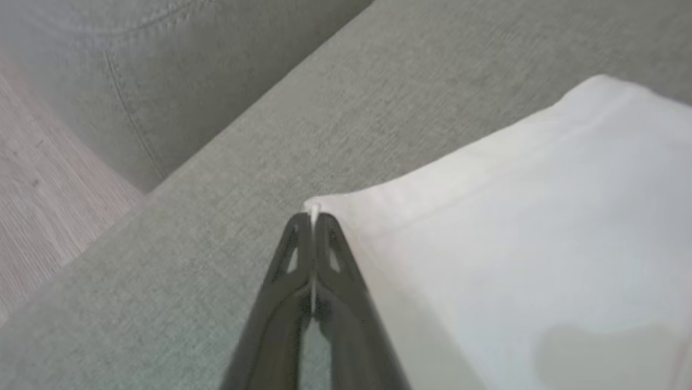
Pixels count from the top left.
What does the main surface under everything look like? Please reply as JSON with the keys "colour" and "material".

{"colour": "grey", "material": "woven upholstery-like fabric"}

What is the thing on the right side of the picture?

It is a piece of plain white cloth.

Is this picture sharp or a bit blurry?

It is a bit blurry, with soft edges and little fine detail.

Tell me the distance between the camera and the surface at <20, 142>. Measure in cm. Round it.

Roughly 54 centimetres.

